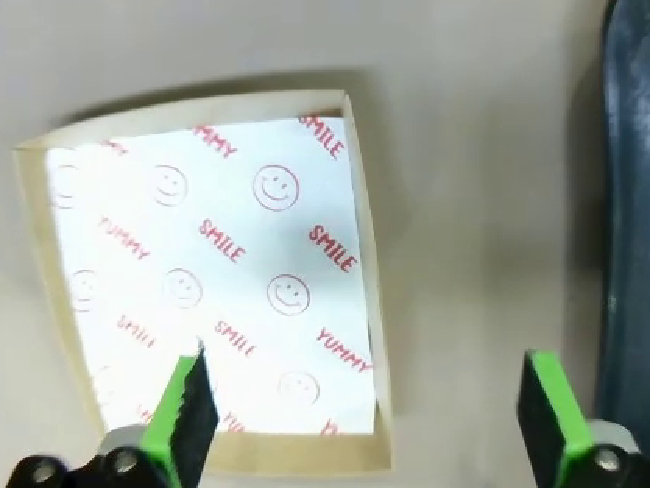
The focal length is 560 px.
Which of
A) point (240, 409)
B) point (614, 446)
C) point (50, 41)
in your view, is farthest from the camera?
point (240, 409)

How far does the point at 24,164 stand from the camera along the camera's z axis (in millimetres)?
200

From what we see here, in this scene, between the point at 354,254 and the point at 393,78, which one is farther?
the point at 354,254

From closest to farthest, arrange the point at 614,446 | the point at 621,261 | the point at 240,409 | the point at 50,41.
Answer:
1. the point at 614,446
2. the point at 621,261
3. the point at 50,41
4. the point at 240,409

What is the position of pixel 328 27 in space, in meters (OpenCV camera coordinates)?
(0.001, -0.076, 0.188)

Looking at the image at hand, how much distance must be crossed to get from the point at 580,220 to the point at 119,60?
188 mm

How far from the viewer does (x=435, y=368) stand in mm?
224

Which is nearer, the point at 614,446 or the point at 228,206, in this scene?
the point at 614,446

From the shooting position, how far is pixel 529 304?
0.208 metres

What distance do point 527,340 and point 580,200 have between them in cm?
6.0

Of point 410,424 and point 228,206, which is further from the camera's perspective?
point 410,424

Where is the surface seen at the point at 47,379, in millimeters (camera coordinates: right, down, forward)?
(-146, 73, 268)

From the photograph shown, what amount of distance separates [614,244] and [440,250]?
0.064 m

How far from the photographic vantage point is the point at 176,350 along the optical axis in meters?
0.243

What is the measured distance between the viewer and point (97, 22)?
7.96 inches

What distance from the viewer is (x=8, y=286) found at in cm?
25.3

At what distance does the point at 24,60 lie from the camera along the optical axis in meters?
0.213

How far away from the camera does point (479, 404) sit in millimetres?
227

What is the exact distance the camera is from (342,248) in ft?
0.698

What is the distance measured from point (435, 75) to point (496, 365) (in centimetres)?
11.7

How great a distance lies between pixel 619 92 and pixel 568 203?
47 millimetres

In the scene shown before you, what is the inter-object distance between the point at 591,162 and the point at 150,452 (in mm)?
170

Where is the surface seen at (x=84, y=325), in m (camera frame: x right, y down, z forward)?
(-0.109, 0.038, 0.239)
